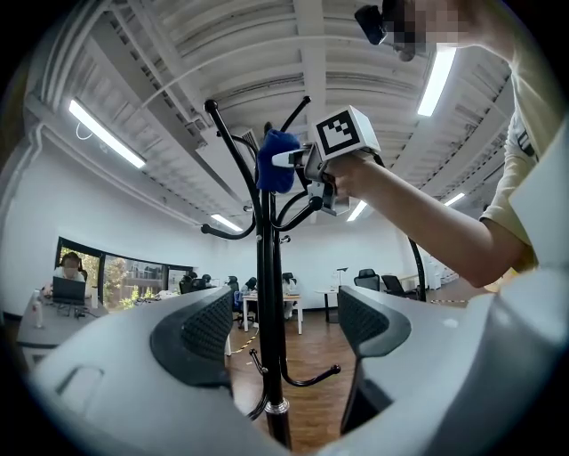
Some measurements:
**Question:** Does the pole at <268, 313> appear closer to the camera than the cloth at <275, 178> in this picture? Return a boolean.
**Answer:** true

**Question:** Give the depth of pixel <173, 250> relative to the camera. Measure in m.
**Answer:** about 2.80 m

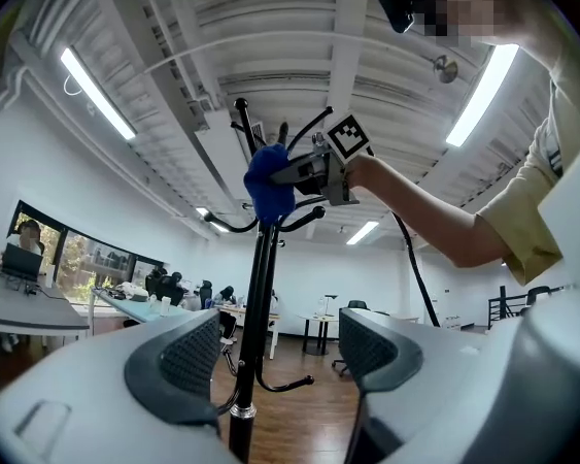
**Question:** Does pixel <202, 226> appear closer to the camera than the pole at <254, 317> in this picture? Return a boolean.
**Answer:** false

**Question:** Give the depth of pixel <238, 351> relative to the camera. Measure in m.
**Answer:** about 2.22 m

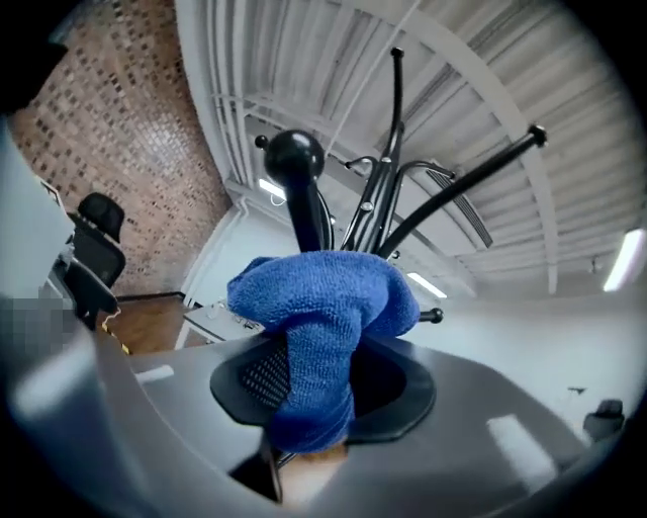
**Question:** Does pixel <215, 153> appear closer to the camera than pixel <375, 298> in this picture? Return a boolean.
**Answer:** false

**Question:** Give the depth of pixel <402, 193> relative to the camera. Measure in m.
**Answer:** about 1.43 m

